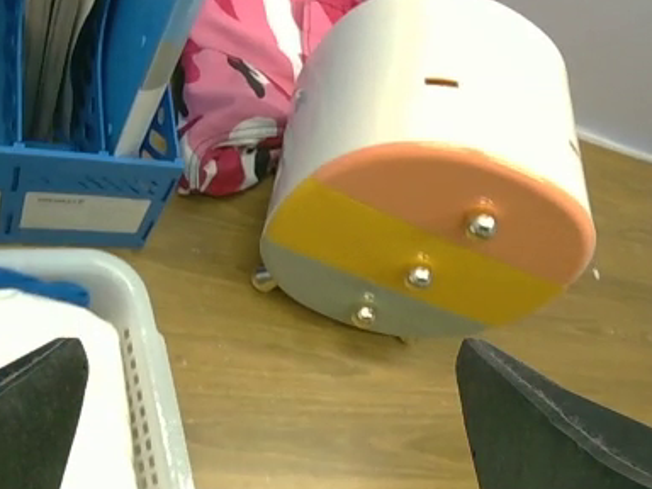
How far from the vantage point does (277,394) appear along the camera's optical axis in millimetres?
553

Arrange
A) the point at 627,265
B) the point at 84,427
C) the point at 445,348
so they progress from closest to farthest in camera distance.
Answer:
the point at 84,427 → the point at 445,348 → the point at 627,265

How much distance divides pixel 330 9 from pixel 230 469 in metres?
0.494

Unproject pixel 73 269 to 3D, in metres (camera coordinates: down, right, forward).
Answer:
(0.016, -0.159, 0.412)

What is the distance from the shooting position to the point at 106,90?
17.87 inches

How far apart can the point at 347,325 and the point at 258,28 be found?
313mm

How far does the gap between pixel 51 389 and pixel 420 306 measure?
444 millimetres

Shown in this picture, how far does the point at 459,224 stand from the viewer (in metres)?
0.460

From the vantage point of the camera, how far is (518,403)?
10.9 centimetres

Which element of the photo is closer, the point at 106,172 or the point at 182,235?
the point at 106,172

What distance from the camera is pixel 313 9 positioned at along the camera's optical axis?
724 mm

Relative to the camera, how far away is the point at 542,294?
51.8 cm

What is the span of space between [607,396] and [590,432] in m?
0.720

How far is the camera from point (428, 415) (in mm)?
617

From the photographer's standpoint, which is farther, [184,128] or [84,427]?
[184,128]

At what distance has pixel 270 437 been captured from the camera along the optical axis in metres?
0.534

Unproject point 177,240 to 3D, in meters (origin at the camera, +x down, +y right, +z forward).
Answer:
(-0.004, -0.130, 0.576)

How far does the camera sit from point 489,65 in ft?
1.515

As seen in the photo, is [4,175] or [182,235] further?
[182,235]

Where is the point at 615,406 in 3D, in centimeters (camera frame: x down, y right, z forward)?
(17.9, 31.9, 73.8)

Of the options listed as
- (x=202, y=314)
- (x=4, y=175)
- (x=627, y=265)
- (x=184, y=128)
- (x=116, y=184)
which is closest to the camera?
(x=4, y=175)

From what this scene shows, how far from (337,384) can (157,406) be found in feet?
0.724

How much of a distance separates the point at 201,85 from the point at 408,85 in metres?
0.240
